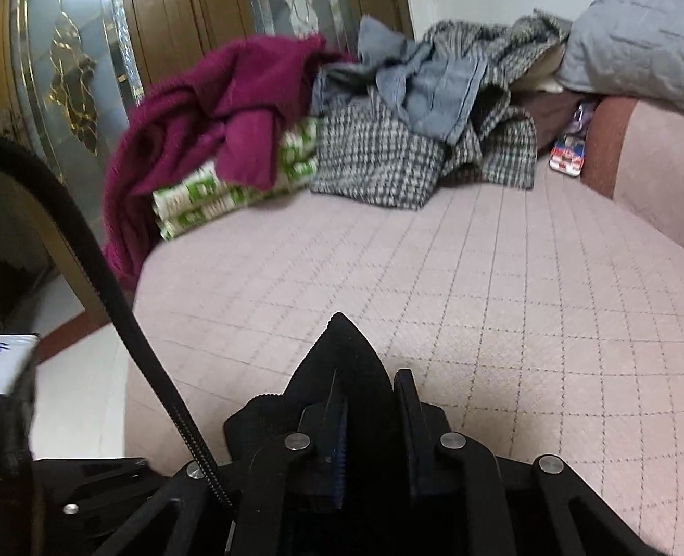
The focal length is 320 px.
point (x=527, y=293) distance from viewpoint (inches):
9.5
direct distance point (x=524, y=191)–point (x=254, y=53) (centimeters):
46.6
